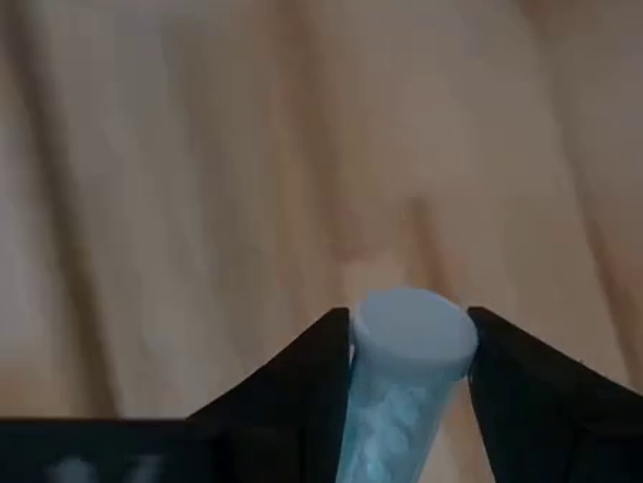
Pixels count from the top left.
**Quick check: how far is the teal vial seen at (401, 371) from the surface at (38, 295)? Use a full sentence.**
Between the teal vial seen at (401, 371) and the surface at (38, 295), the distance is 17.7 inches.

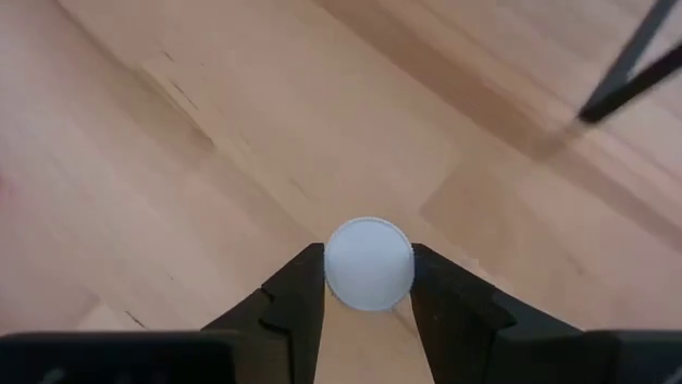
**Quick check: how far is the white-capped orange vial seen at (368, 263) from the surface at (465, 355)? Use a full sentence.**
Between the white-capped orange vial seen at (368, 263) and the surface at (465, 355), the distance is 1.4 inches.

